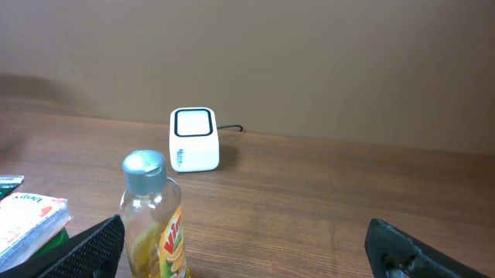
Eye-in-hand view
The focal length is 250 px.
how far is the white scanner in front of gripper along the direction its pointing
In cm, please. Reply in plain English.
Looks like 33.4 cm.
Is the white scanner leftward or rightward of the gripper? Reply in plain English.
Left.
